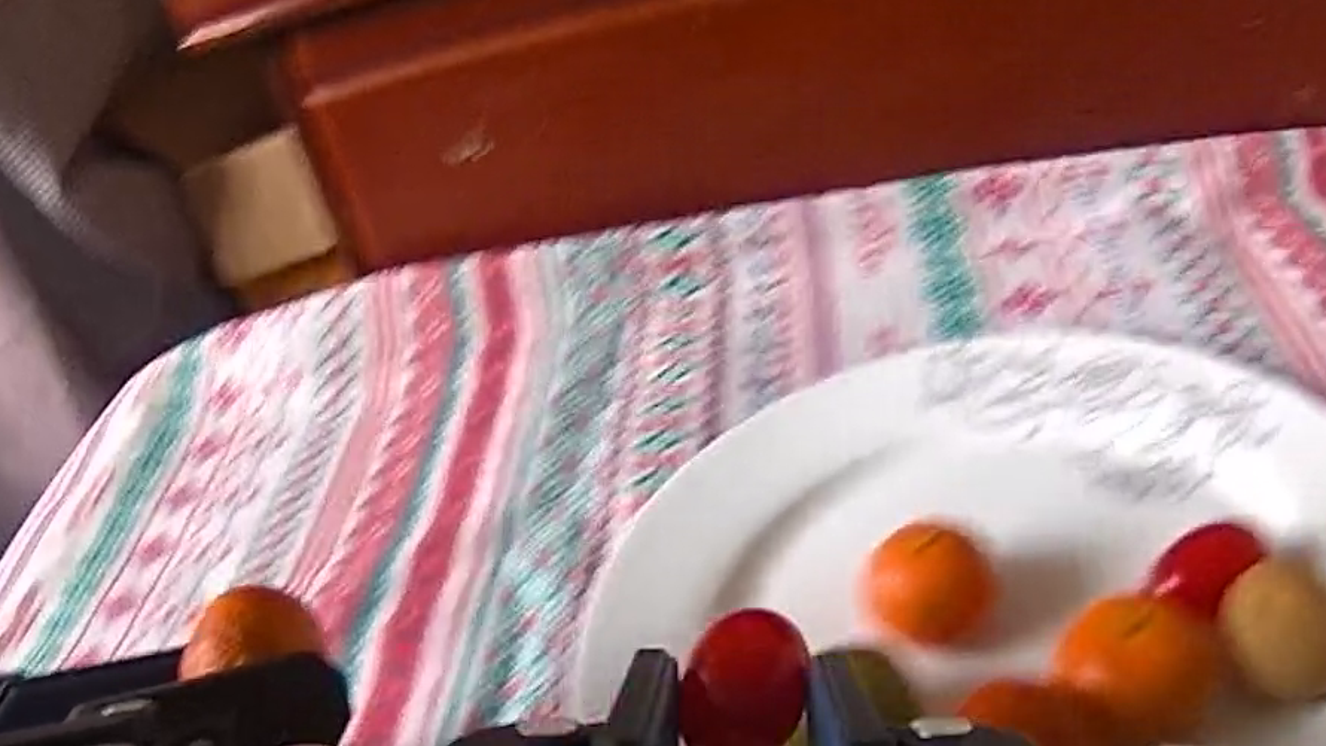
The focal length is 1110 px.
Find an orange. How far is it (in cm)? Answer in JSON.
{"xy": [930, 582], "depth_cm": 23.7}
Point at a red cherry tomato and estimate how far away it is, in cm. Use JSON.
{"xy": [749, 669], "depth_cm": 14.0}
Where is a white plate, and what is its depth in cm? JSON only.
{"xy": [1070, 454], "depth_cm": 29.0}
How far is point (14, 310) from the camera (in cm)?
49.9
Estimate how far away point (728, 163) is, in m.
0.402
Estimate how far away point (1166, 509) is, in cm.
26.7
